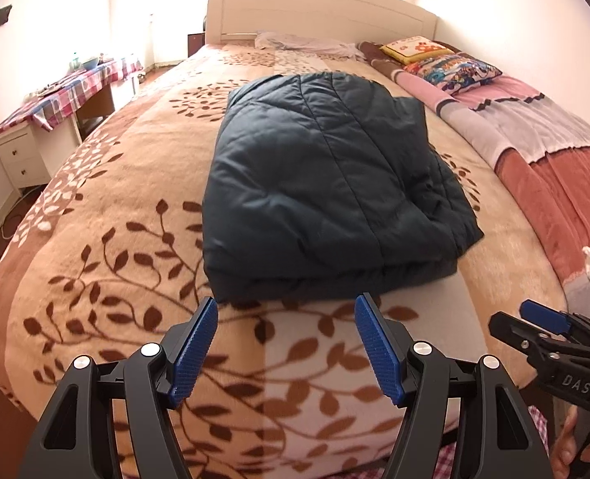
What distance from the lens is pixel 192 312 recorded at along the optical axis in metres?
0.213

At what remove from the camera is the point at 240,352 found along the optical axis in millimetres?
195

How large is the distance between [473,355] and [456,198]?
6.92 inches

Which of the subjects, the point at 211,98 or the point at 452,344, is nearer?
the point at 452,344

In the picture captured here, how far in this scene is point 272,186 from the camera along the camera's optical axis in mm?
198

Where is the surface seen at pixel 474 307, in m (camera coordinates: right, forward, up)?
(0.221, 0.250, -0.084)

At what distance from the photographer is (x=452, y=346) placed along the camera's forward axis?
0.216 meters

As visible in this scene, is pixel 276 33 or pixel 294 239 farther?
pixel 276 33

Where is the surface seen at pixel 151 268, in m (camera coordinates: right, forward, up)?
(-0.150, 0.237, -0.031)

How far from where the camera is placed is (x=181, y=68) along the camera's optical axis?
848 mm

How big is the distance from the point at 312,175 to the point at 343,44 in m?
1.708

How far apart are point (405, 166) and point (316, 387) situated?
219mm

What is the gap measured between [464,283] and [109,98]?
2137mm

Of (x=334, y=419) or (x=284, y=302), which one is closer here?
(x=334, y=419)

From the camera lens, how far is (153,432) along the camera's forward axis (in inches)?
1.55

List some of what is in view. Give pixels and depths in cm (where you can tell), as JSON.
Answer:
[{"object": "dark teal quilted puffer jacket", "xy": [331, 187], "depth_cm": 19.3}, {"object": "pale wooden headboard", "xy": [314, 12]}, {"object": "plush tan blanket", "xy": [114, 229], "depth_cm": 26.3}, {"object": "white desk", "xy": [23, 153]}]

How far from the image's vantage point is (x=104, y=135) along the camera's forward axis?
1.431 feet

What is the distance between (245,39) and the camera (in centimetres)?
137.5
